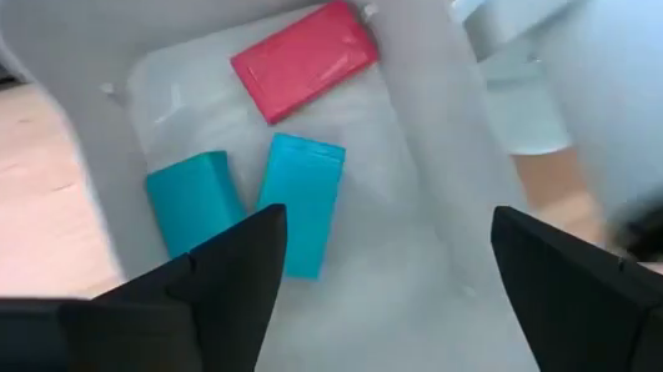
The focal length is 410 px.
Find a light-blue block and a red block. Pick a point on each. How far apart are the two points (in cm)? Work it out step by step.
Light-blue block: pixel (304, 164), depth ≈ 18.3 cm
Red block: pixel (310, 55), depth ≈ 18.7 cm
Difference across the image ≈ 5.0 cm
Depth difference = 18.7 - 18.3 = 0.4 cm
Distance = √(difference across the image² + depth difference²) = √(5.0² + 0.4²) = 5.0 cm
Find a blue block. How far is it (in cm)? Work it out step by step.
Position in the image: (199, 209)
Edges: (157, 216), (234, 188)
Size in the image = √((234 - 157)² + (216 - 188)²) = 82 px
Physical size ≈ 3.5 cm
Depth = focal length × physical size / size in the image = 410 × 3.5 / 82 = 17.5 cm
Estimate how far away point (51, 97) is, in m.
0.130
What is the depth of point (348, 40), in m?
0.189
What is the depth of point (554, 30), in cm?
13.5
